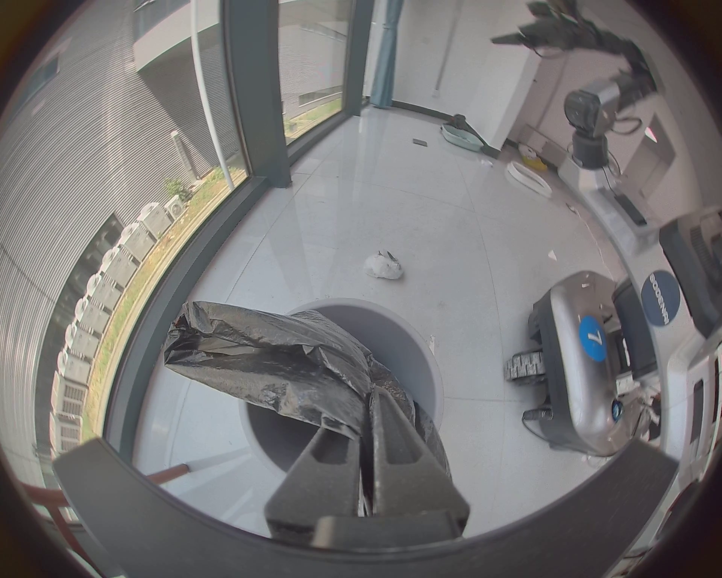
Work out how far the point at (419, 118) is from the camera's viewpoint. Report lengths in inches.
72.4 in
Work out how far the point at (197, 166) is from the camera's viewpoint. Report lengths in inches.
16.5 in
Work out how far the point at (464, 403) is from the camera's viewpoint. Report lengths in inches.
15.5 in
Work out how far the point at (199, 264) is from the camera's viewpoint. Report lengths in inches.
18.6 in
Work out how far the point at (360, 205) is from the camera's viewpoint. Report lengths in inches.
28.3 in
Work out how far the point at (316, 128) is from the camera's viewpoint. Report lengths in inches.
42.7 in
